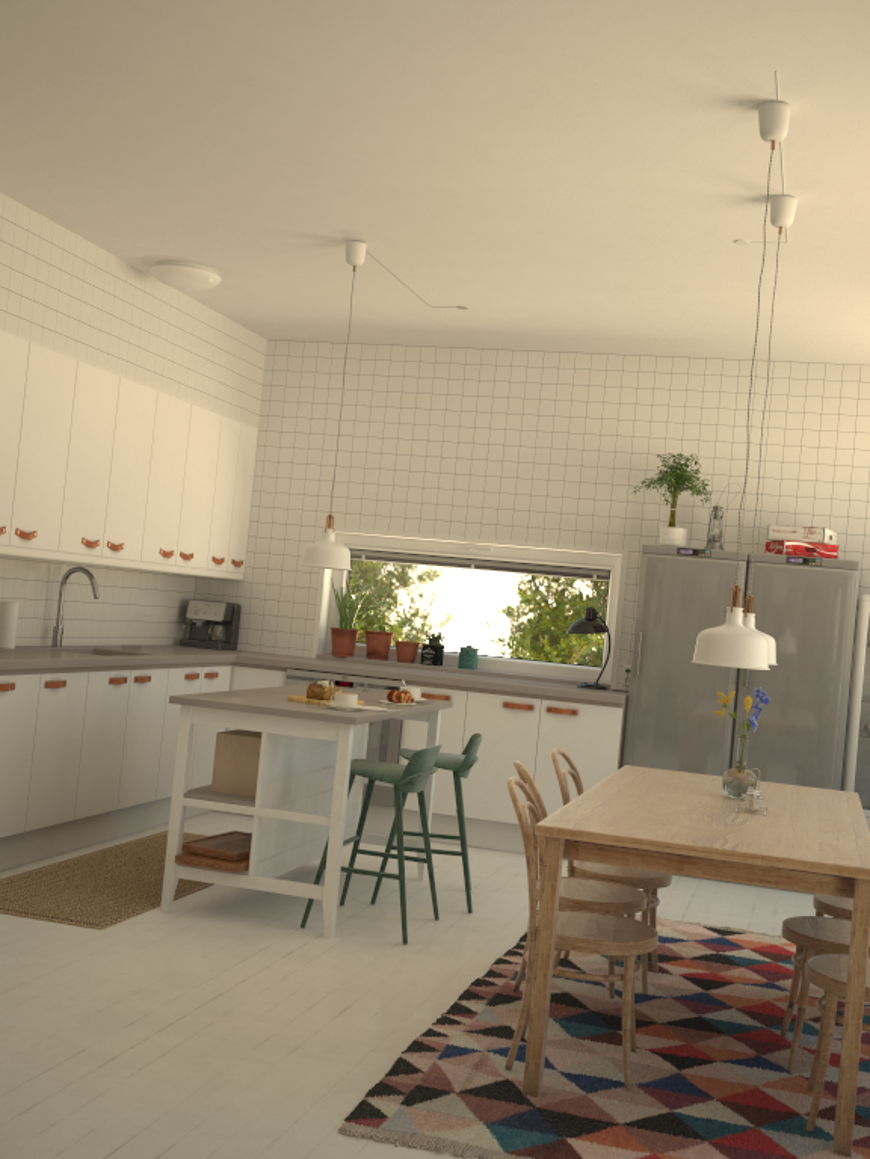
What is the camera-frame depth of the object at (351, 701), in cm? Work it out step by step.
Edge pixels: (286, 700), (361, 700)
Real size across the view ≈ 31.9 cm
Size in the image = 361 − 286 = 75 px
Focal length ≈ 1340 px
Depth = focal length × real size / size in the image = 1340 × 31.9 / 75 = 569.9 cm
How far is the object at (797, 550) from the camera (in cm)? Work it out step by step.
Edge pixels: (765, 547), (838, 551)
Real size across the view ≈ 40.0 cm
Size in the image = √((838 − 765)² + (551 − 547)²) = 73 px
Depth = focal length × real size / size in the image = 1340 × 40.0 / 73 = 734.2 cm
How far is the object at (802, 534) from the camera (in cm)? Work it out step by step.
Edge pixels: (768, 531), (837, 536)
Real size across the view ≈ 38.1 cm
Size in the image = √((837 − 768)² + (536 − 531)²) = 69 px
Depth = focal length × real size / size in the image = 1340 × 38.1 / 69 = 739.9 cm
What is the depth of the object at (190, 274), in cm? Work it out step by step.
Edge pixels: (150, 268), (219, 284)
Real size across the view ≈ 35.8 cm
Size in the image = √((219 − 150)² + (284 − 268)²) = 71 px
Depth = focal length × real size / size in the image = 1340 × 35.8 / 71 = 675.7 cm
